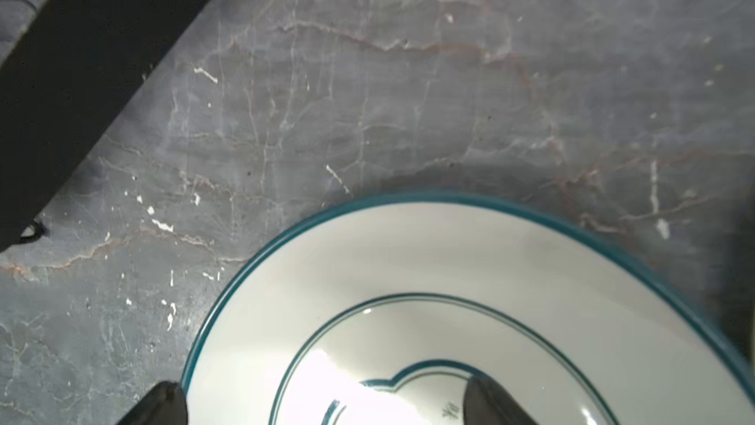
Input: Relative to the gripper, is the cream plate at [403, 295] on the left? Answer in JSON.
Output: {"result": false}
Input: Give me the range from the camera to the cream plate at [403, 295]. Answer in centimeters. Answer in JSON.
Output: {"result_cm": 14.3}
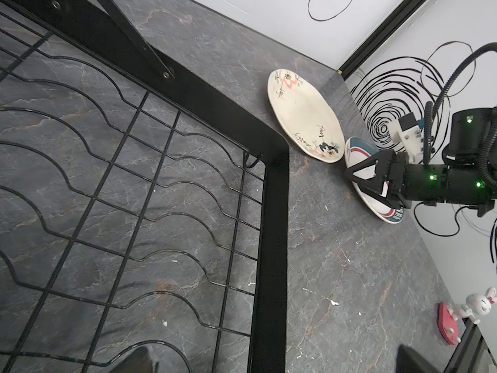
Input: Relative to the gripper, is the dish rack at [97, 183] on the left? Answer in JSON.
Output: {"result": true}
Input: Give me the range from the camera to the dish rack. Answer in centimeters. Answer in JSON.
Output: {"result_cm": 23.3}
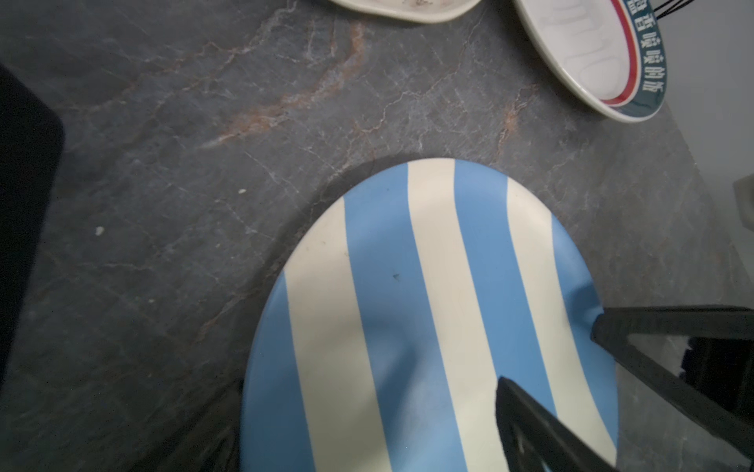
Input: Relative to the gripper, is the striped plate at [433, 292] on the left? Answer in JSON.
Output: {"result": false}
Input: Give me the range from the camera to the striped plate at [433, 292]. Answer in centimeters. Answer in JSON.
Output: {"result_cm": 12.6}
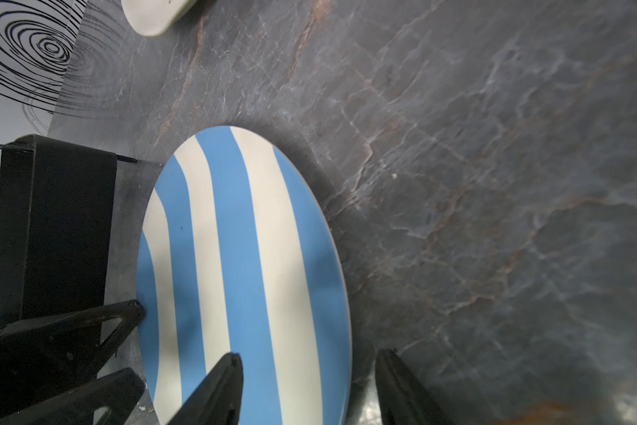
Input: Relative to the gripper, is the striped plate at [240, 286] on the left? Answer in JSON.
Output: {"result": true}
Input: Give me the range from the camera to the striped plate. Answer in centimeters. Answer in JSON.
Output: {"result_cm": 13.7}
